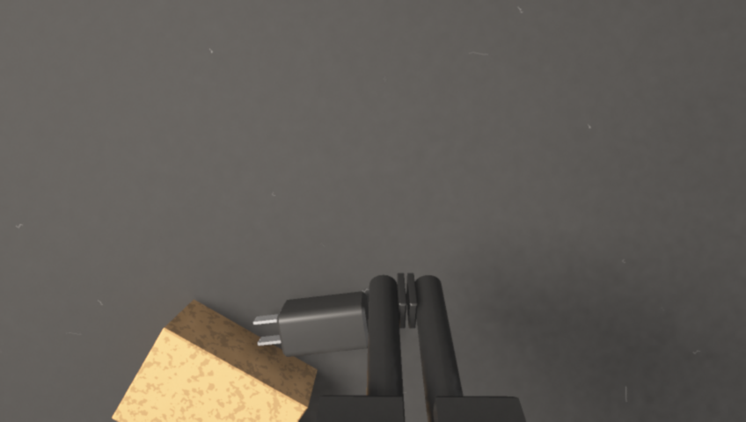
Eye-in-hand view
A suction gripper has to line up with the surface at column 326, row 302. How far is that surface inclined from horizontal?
90 degrees
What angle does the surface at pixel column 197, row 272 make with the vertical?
90 degrees
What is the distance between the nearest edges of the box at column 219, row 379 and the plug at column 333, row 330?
0.5 centimetres
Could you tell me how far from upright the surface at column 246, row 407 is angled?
90 degrees
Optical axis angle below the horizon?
77 degrees
